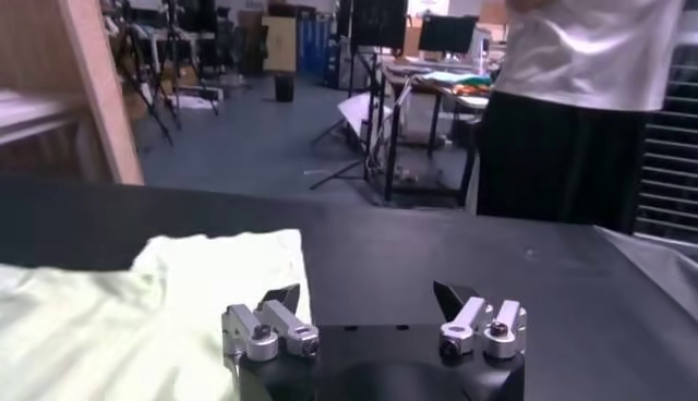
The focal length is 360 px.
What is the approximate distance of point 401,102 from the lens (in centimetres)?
204.4

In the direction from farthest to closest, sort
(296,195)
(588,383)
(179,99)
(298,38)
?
(298,38), (179,99), (296,195), (588,383)

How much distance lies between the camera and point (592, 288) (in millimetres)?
370

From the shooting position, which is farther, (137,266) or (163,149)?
(163,149)

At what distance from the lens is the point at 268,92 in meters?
5.563

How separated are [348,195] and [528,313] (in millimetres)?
2092

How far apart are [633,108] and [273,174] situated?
2.306 meters

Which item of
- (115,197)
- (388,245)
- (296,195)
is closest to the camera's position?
(388,245)

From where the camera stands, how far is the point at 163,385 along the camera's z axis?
0.812ft

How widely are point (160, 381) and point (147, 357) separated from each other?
28 mm

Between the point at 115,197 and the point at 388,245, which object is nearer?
the point at 388,245

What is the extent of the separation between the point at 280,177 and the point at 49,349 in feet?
8.022

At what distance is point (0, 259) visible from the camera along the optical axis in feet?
1.174

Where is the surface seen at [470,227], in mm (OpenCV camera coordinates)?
(156, 27, 469)

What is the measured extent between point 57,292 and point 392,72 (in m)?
2.268

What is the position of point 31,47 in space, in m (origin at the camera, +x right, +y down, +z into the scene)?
(-1.081, -0.536, 1.202)

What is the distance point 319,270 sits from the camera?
1.222 feet

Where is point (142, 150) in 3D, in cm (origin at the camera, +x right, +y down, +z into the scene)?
(-173.8, -46.1, 296.6)

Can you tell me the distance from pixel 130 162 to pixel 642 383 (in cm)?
139.9

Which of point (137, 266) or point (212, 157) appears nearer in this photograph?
point (137, 266)

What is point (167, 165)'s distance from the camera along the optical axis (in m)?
2.728

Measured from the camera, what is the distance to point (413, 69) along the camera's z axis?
2452mm

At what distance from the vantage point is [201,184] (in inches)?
97.37
